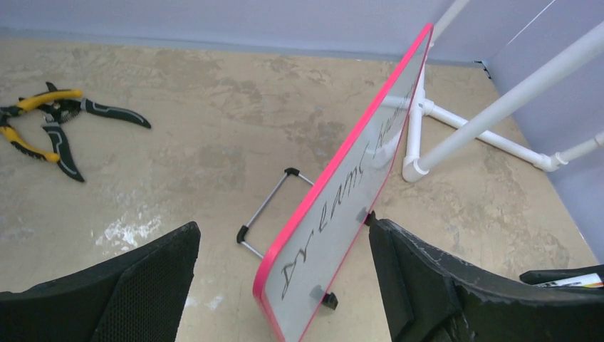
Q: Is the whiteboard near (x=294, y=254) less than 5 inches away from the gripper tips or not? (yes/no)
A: yes
